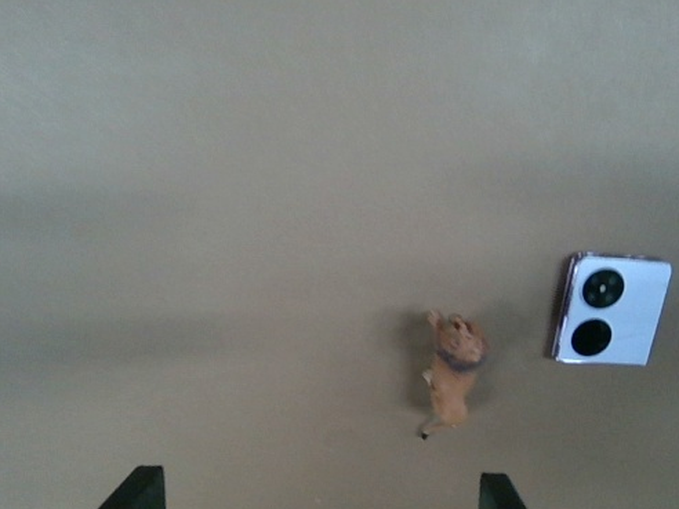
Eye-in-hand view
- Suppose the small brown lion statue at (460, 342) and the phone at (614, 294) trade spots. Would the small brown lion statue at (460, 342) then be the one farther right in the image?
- yes
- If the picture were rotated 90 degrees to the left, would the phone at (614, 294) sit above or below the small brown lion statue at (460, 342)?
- above
